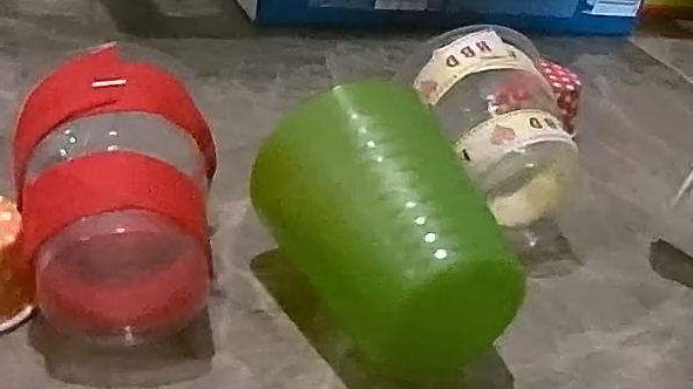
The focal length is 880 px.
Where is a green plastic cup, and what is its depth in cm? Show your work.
Location: (364, 193)
Endpoints: (307, 101), (468, 364)
Size in pixels = √((468 - 307)² + (364 - 101)²) = 308 px
True size ≈ 9.7 cm
Distance = focal length × true size / size in pixels = 880 × 9.7 / 308 = 27.7 cm
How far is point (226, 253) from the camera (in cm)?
30.3
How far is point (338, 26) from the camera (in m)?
0.50
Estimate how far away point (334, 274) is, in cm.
25.8
